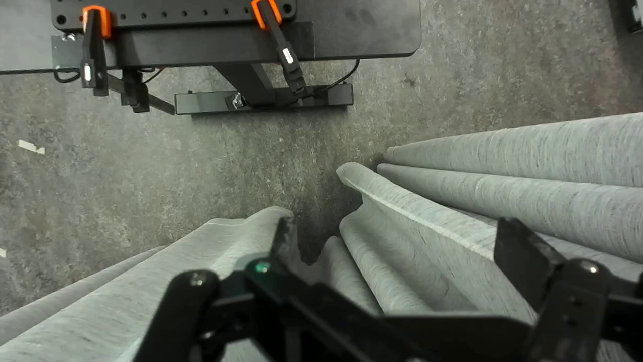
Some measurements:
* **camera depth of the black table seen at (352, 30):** 18.6 inches
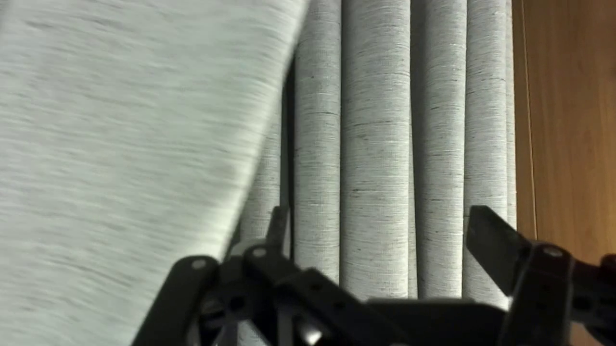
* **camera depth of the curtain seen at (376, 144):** 17.6 inches
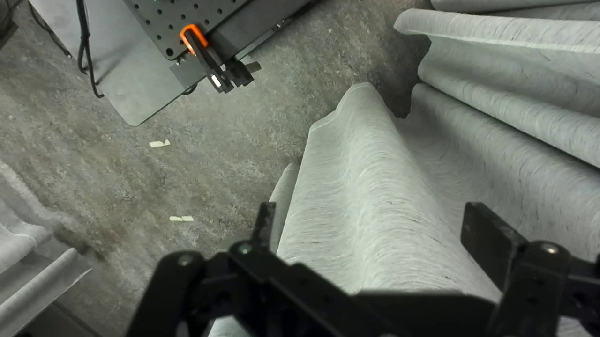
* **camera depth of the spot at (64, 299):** 82.6 inches
